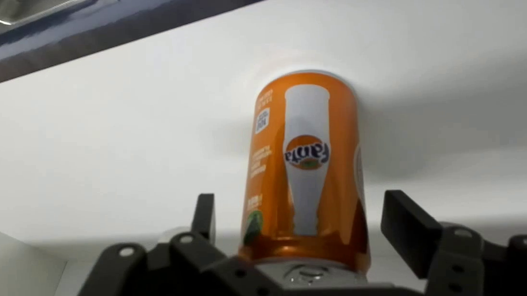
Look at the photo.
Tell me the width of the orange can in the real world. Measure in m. 0.054 meters
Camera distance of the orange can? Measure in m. 0.148 meters
